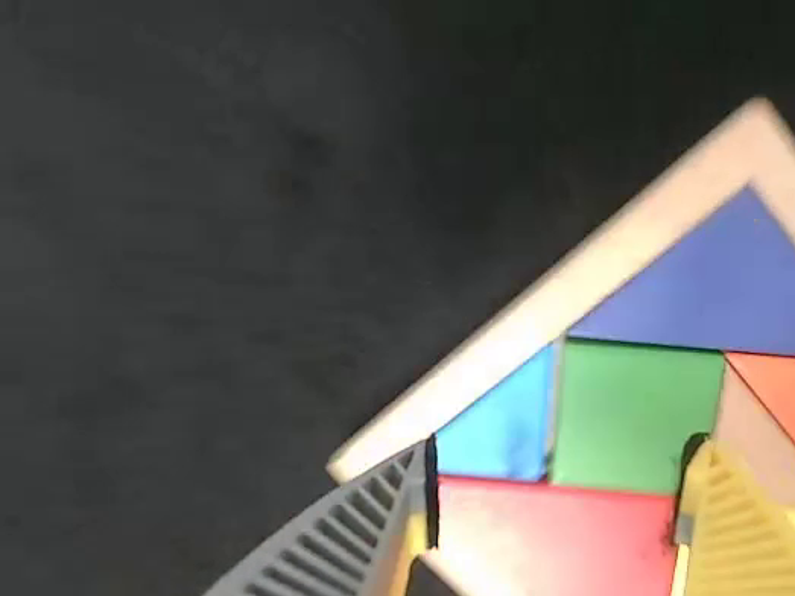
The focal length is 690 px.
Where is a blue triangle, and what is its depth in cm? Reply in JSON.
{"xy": [734, 288], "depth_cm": 14.5}
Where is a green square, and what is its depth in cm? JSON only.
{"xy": [633, 403], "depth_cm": 15.5}
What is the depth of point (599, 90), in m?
0.136
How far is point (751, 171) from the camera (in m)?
0.135
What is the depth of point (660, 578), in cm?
16.7
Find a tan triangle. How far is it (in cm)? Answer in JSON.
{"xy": [748, 429], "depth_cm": 15.7}
